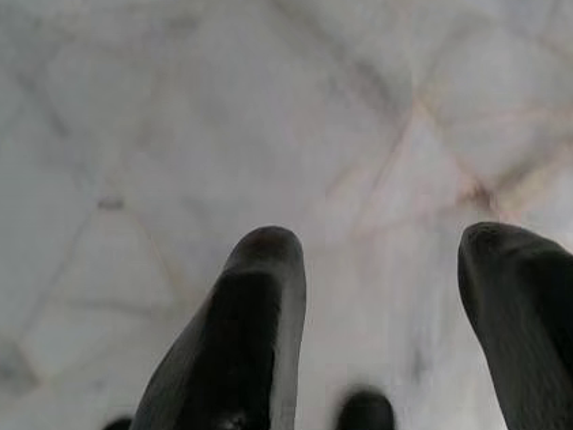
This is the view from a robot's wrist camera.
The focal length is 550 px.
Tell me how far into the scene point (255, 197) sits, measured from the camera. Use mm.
About 687 mm
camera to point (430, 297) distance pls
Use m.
About 0.642 m
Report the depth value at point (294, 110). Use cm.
About 70.2 cm
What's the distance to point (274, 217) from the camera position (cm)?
About 68.0 cm
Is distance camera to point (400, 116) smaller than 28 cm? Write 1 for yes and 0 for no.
0
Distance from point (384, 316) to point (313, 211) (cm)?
About 15.3 cm
